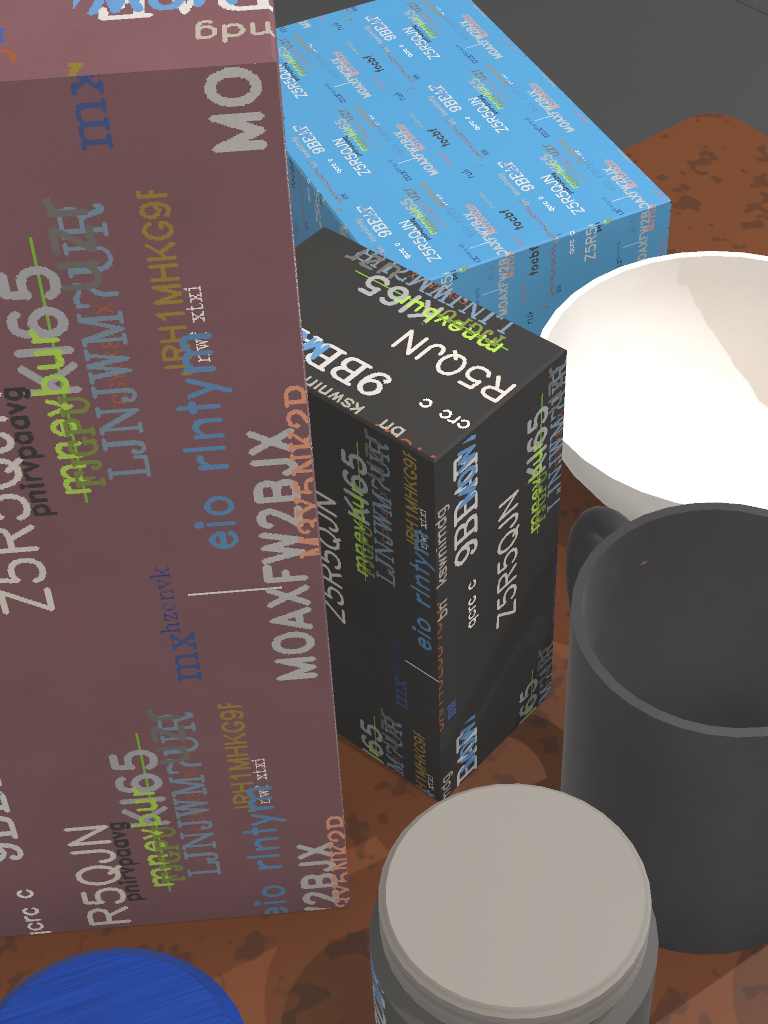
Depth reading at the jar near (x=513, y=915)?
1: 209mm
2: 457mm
2: 457mm
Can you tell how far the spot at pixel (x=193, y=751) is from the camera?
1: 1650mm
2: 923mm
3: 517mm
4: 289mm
3: 517mm
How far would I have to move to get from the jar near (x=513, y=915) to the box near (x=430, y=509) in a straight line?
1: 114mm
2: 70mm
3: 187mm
1: 114mm
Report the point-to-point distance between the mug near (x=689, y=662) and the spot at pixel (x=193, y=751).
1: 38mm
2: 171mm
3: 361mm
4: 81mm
2: 171mm
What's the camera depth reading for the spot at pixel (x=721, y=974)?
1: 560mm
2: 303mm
1: 560mm
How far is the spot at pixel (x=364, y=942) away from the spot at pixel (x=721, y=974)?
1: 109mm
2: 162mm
1: 109mm
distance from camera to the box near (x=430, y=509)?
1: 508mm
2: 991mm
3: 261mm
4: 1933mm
1: 508mm
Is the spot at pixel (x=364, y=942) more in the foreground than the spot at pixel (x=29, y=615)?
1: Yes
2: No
2: No
